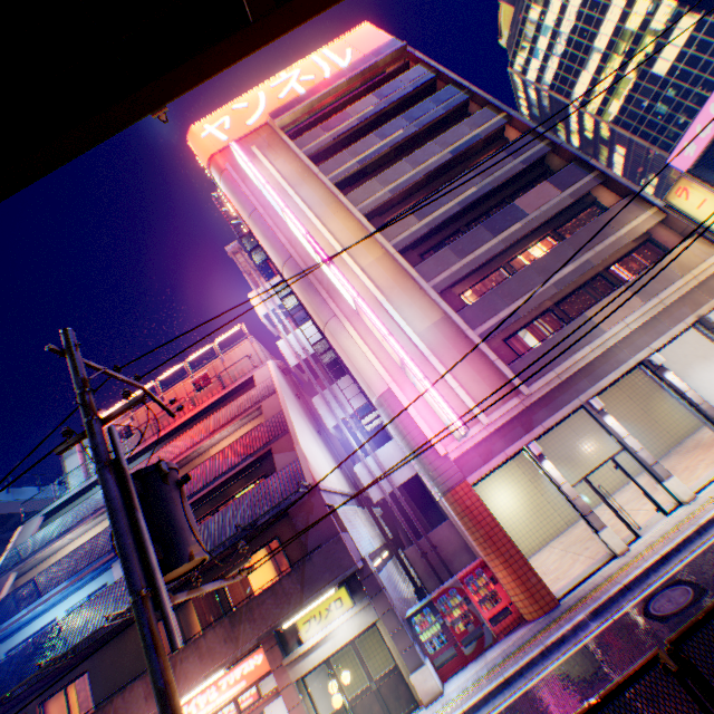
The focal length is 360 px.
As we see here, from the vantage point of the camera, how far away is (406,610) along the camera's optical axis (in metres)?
14.1

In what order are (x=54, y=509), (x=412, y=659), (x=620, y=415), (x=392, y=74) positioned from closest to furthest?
(x=412, y=659) → (x=620, y=415) → (x=54, y=509) → (x=392, y=74)

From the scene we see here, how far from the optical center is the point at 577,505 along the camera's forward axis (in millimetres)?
12227

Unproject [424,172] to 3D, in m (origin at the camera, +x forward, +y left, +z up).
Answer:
(19.23, -3.64, 9.95)

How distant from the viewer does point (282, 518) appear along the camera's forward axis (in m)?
14.2

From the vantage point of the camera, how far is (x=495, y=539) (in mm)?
12227

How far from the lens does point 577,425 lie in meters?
20.0

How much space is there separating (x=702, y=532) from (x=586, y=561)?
13.2 ft

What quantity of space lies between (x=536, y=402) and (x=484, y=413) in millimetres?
1983

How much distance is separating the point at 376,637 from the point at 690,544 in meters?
11.3

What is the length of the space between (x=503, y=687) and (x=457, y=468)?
6.04 meters

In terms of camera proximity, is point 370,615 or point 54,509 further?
point 54,509

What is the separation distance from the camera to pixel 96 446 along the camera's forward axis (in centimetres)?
514

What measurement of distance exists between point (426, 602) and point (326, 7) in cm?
1535

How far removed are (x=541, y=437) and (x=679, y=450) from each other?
5986 mm

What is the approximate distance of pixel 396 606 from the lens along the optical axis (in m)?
12.6

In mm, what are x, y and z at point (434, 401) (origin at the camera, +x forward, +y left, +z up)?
(12766, -2773, -1576)

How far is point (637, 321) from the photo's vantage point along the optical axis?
14.1m

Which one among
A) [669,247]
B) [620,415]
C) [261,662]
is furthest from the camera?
[620,415]

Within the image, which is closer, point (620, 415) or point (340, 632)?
point (340, 632)

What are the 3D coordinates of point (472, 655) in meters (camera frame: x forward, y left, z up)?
(11.62, -3.76, -9.72)

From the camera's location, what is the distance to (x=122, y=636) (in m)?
13.6

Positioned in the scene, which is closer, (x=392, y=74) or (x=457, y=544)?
(x=457, y=544)
